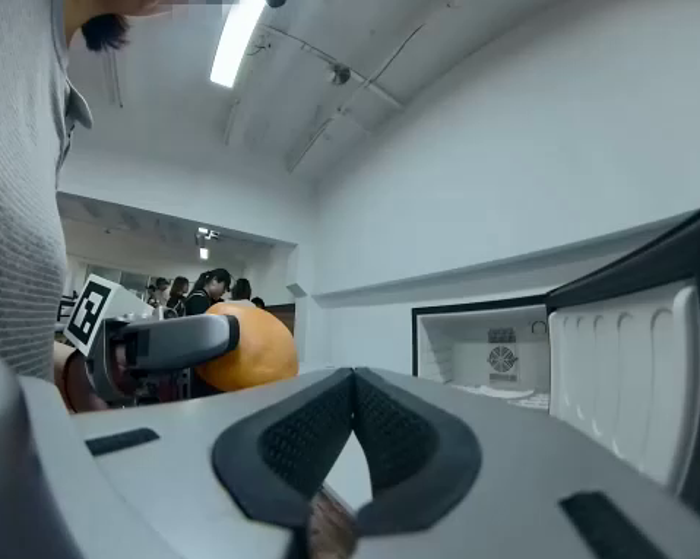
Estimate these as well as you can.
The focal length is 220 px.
<question>How far does the camera sit from the orange near (244, 346)?
A. 21 centimeters
B. 13 centimeters</question>
<answer>B</answer>
<question>Relative to the camera, is the spot at (350, 340) nearer than the spot at (534, 372)?
A. Yes
B. No</question>
<answer>B</answer>
<question>Camera-to-spot at (322, 153) range?
A. 257 centimeters
B. 427 centimeters</question>
<answer>A</answer>
<question>camera to the spot at (354, 206) distance pls
A. 126 centimeters
B. 220 centimeters
C. 679 centimeters
D. 387 centimeters</question>
<answer>B</answer>
